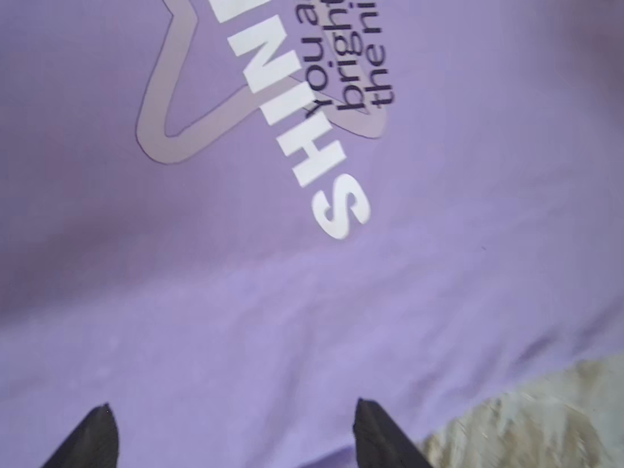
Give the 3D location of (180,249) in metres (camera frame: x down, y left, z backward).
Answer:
(0.006, 0.060, -0.165)

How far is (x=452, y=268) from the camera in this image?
0.826 feet

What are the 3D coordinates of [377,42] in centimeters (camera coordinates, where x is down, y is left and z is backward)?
(-10.5, -3.6, -22.9)

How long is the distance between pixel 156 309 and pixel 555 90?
1.031 feet

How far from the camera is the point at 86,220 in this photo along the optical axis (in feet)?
0.474

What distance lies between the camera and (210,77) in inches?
6.85

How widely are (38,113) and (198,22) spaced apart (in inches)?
3.27

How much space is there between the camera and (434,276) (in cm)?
24.4

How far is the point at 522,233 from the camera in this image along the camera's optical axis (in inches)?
11.29

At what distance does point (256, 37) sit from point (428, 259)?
0.499ft

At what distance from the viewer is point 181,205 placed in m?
0.166

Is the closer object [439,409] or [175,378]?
[175,378]

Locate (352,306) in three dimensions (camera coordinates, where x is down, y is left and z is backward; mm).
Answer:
(35, -19, -213)

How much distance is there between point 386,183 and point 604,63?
24.6 centimetres

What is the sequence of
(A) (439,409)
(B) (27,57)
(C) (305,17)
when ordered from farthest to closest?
(A) (439,409) → (C) (305,17) → (B) (27,57)

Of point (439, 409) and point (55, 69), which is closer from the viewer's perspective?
point (55, 69)

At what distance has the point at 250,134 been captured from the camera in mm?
184

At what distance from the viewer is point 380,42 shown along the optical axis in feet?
0.754

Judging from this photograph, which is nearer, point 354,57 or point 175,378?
point 175,378

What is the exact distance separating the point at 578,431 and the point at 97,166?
0.347m

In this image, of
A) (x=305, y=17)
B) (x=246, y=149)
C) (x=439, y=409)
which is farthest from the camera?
(x=439, y=409)

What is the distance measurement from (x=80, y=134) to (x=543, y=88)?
0.311 meters

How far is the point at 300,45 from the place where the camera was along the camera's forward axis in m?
0.202
